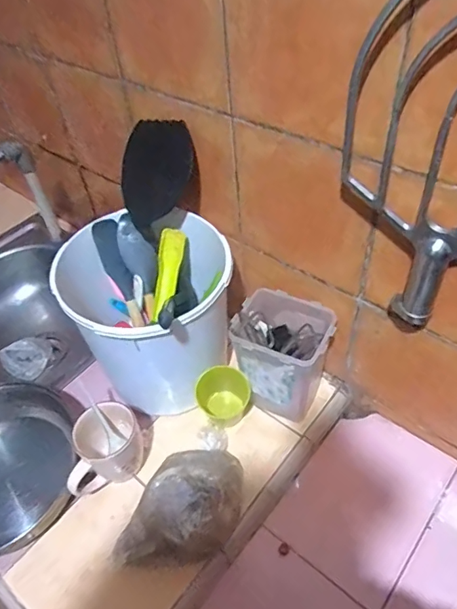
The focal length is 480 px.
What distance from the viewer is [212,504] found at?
60.6 centimetres

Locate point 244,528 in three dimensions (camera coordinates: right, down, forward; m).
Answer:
(0.022, 0.308, 0.653)

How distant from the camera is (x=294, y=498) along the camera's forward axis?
0.685 m

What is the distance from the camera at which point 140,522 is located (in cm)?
60.6

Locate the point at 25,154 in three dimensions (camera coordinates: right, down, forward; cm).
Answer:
(-36.8, -27.3, 86.7)

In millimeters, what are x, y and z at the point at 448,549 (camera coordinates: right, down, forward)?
(289, 322, 623)

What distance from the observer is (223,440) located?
0.709 m

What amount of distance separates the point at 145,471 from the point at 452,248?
1.687ft

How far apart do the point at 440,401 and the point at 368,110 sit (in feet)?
1.345

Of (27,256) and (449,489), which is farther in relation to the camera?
(27,256)

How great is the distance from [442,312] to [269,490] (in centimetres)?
34.4

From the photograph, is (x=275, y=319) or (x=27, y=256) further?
(x=27, y=256)

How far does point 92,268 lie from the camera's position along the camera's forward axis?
0.732 meters

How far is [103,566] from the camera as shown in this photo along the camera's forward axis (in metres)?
0.635

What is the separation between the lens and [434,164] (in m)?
0.433

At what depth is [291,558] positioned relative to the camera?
637mm

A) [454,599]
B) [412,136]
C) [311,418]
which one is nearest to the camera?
[412,136]

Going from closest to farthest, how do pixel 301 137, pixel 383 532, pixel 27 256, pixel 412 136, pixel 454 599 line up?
1. pixel 412 136
2. pixel 301 137
3. pixel 454 599
4. pixel 383 532
5. pixel 27 256

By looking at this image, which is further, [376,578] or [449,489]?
[449,489]

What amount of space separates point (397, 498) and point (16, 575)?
0.526 meters

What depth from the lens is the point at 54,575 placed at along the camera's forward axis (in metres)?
0.628

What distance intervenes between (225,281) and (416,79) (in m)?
0.310

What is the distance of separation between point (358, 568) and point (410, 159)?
1.686 feet
